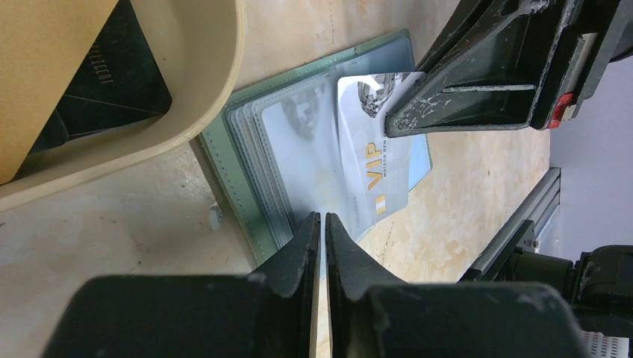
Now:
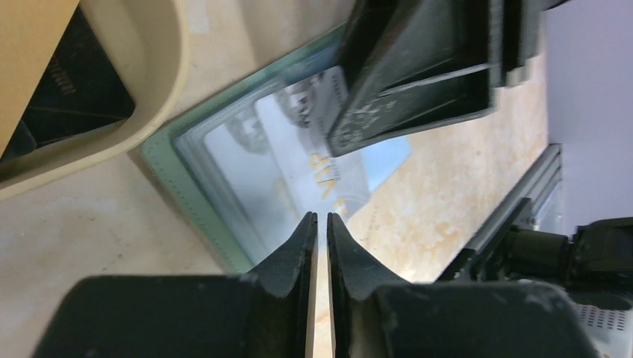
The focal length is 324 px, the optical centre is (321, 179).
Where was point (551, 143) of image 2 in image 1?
[551, 167]
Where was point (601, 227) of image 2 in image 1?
[610, 252]
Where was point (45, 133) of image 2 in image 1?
[78, 125]
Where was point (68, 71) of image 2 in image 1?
[108, 59]
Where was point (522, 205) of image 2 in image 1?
[525, 227]
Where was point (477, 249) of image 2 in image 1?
[482, 270]
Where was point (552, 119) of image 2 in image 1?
[554, 143]
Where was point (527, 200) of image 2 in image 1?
[529, 222]
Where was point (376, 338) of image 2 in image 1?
on the gripper
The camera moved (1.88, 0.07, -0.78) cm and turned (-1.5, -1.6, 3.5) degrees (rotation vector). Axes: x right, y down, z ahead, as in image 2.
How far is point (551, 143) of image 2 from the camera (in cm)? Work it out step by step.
Same point in image 1: (551, 167)
Lens distortion: small
Without the rotation = (551, 167) rotated by (1.5, 1.6, -3.5) degrees = (564, 144)
Parallax in x = 564 − 551 = 13 px
Pixels from centre = 564 − 321 = 243 px
Depth = (focal length × move right − pixels from centre × move ahead) ÷ parallax = (324 × 1.88 − 243 × (-0.78)) ÷ 13 = (609.12 − (-189.54)) ÷ 13 = 798.66 ÷ 13 = 61.4 cm
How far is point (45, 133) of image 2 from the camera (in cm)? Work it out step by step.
Same point in image 1: (78, 125)
Lens distortion: small
Without the rotation = (78, 125) rotated by (1.5, 1.6, -3.5) degrees = (88, 132)
Parallax in x = 88 − 45 = 43 px
Pixels from centre = 88 − 321 = -233 px
Depth = (focal length × move right − pixels from centre × move ahead) ÷ parallax = (324 × 1.88 − (-233) × (-0.78)) ÷ 43 = (609.12 − 181.74) ÷ 43 = 427.38 ÷ 43 = 9.9 cm
